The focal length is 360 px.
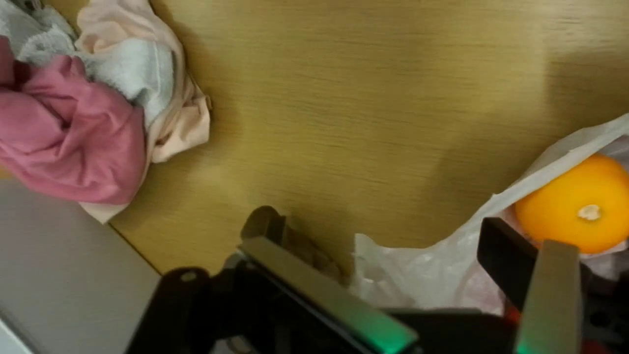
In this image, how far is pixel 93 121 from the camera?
0.318m

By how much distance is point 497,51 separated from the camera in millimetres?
290

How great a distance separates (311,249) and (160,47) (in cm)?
23.4

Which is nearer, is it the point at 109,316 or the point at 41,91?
the point at 41,91

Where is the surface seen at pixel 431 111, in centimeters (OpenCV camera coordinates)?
(10.1, -5.9, 31.5)

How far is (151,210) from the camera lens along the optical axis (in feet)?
1.415

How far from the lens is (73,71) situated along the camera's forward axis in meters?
0.312

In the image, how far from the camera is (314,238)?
37.6 centimetres

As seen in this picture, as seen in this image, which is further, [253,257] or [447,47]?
[447,47]

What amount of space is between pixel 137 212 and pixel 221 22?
246 millimetres

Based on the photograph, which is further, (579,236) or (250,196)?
(250,196)

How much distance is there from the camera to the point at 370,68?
32.2 centimetres

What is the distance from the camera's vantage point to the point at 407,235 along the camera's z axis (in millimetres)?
346

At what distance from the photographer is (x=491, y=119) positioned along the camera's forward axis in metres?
0.302

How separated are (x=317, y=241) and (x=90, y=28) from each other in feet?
1.036

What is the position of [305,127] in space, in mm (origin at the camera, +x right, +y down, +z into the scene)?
(-10, -51, 352)

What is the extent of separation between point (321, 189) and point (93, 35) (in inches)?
10.96
